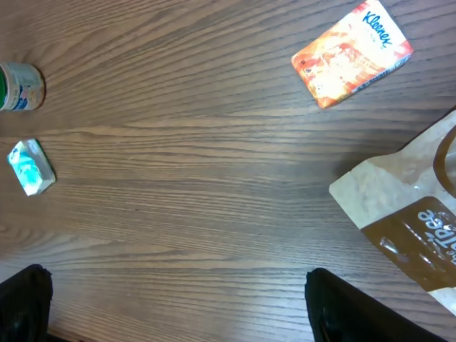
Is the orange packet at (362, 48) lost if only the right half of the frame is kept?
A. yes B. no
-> B
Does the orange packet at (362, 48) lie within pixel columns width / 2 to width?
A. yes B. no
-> A
